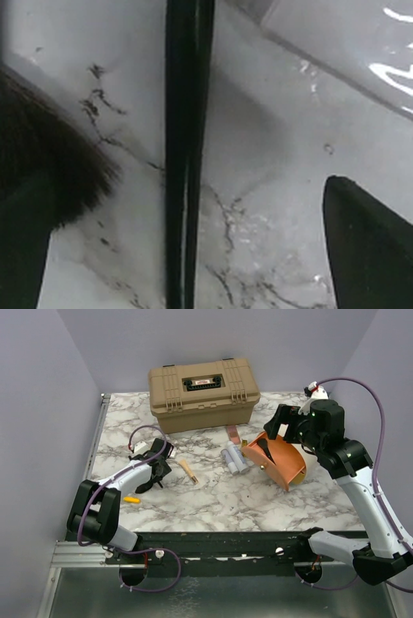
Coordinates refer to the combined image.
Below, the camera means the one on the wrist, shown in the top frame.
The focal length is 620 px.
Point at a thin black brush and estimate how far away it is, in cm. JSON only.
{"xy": [186, 25], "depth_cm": 15.3}
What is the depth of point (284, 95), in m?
0.17
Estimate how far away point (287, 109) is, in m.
0.17
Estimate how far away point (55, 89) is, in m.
0.16
